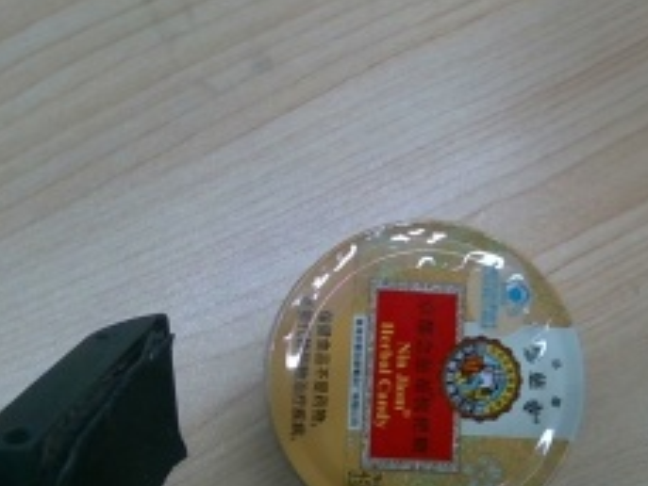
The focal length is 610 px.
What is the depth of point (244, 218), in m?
0.156
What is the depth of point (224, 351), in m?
0.151
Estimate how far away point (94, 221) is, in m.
0.153
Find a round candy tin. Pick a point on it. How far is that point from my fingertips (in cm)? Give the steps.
Where the fingertips would meet: at (409, 346), depth ≈ 11.2 cm
Round candy tin: at (425, 360), depth ≈ 13.1 cm
Ahead = object depth − fingertip depth = 13.1 − 11.2 = 1.9 cm
Right of the fingertips ≈ 0.5 cm
Down from the fingertips ≈ 0.4 cm
Straight-line distance = √(ahead² + right² + down²) = √(1.9² + 0.5² + 0.4²) = 2.0 cm
